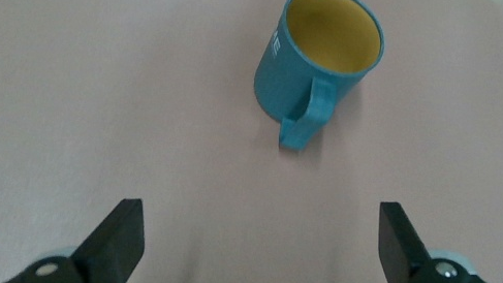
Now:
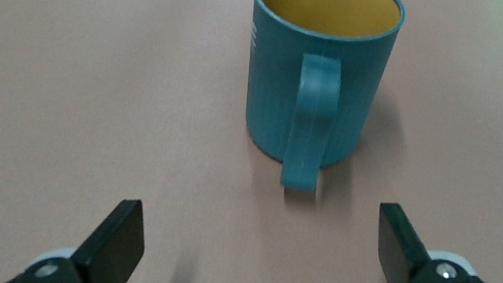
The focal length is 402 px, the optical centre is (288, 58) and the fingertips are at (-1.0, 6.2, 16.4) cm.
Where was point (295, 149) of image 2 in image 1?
[296, 132]
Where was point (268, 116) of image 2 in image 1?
[275, 97]
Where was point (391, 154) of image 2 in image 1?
[352, 122]
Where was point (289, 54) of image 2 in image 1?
[303, 72]
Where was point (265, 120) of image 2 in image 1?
[273, 98]
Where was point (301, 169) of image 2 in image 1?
[296, 140]
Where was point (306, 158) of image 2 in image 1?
[301, 136]
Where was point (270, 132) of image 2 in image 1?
[275, 105]
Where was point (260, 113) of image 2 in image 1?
[270, 93]
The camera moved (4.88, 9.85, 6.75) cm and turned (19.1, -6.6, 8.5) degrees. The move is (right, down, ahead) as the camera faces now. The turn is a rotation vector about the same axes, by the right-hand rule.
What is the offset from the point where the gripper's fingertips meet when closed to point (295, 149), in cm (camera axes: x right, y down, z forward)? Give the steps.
Match in image 1: (296, 132)
Lens distortion: small
With the camera's turn undone = (296, 132) rotated by (-19.1, 6.6, -8.5) degrees = (370, 281)
Disparity in y = 281 - 149 = 132 px
Pixels from centre = 281 - 58 = 223 px
Depth = (focal length · move down - pixels from centre · move ahead) / disparity = (402 · 9.85 - 223 · 6.75) / 132 = (3959.7 - 1505.25) / 132 = 2454.45 / 132 = 18.6 cm
Right of the camera = (x - centre x) · depth / focal length = (295 - 288) · 18.6 / 402 = 0.3 cm
Down from the camera = (y - centre y) · depth / focal length = (149 - 58) · 18.6 / 402 = 4.2 cm
Offset = (right, down, depth) - fingertips = (0.3, 4.2, 18.6) - (-1.0, 6.2, 16.4) = (1.3, -2.0, 2.2) cm
Between the fingers? no
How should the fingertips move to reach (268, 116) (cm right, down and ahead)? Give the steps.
Match in image 1: (275, 97)
Lens distortion: small
With the camera's turn undone = (275, 97) rotated by (-19.1, 6.6, -8.5) degrees = (340, 241)
Disparity in y = 241 - 116 = 125 px
Pixels from centre = 241 - 58 = 183 px
Depth = (focal length · move down - pixels from centre · move ahead) / disparity = (402 · 9.85 - 183 · 6.75) / 125 = (3959.7 - 1235.25) / 125 = 2724.45 / 125 = 21.8 cm
Right of the camera = (x - centre x) · depth / focal length = (268 - 288) · 21.8 / 402 = -1.1 cm
Down from the camera = (y - centre y) · depth / focal length = (116 - 58) · 21.8 / 402 = 3.1 cm
Offset = (right, down, depth) - fingertips = (-1.1, 3.1, 21.8) - (-1.0, 6.2, 16.4) = (-0.1, -3.1, 5.4) cm
Between the fingers? no
